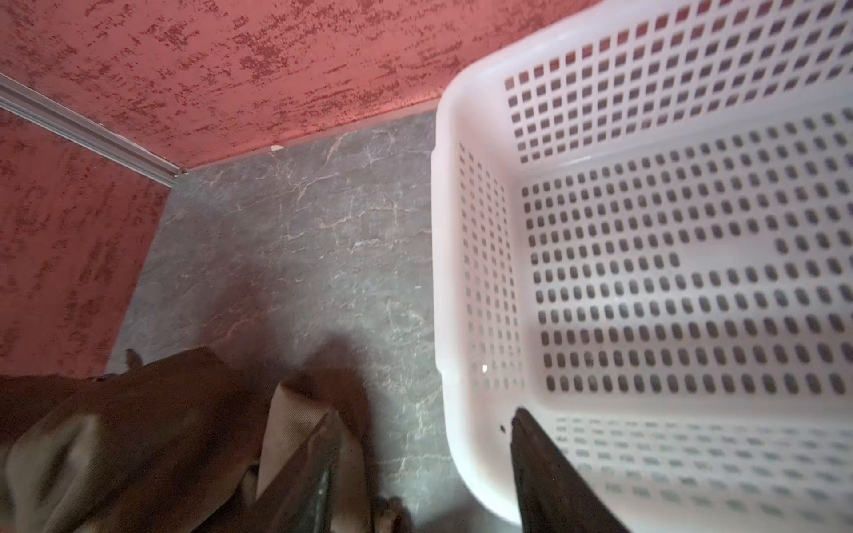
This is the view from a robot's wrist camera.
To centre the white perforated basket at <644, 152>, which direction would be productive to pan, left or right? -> Right
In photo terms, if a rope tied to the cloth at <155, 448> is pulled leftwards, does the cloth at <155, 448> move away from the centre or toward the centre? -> Away from the centre
